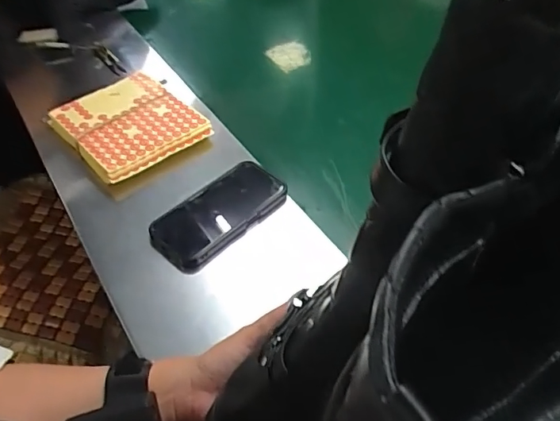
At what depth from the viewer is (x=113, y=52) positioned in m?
0.830

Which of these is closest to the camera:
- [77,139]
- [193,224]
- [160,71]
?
[193,224]

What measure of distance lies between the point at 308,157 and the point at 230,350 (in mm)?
489

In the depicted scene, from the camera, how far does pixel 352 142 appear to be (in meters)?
0.801

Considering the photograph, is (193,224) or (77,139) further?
(77,139)

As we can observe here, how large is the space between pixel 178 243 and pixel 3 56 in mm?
593

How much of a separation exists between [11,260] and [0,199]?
154 millimetres

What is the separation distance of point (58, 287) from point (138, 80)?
37.0 centimetres

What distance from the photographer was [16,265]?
0.864m

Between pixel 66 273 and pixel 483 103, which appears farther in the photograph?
pixel 66 273

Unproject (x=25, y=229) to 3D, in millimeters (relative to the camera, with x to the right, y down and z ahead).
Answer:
(-480, 35, 933)

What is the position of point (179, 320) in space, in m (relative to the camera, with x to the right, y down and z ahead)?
(-0.160, 0.176, 0.790)

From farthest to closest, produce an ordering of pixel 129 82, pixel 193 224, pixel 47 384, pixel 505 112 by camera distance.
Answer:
pixel 129 82 > pixel 193 224 > pixel 47 384 > pixel 505 112

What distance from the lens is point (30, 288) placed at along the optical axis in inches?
32.49

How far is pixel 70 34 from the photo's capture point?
36.09 inches

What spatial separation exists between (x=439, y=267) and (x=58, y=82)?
902 mm

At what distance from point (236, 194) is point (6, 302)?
1.573ft

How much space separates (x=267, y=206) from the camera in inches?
23.48

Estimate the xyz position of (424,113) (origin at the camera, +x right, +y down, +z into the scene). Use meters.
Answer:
(0.050, -0.033, 0.170)

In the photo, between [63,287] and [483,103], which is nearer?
[483,103]

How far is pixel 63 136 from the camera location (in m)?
0.675

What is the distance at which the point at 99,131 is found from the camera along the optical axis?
2.162 feet

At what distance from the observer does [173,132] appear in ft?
2.196
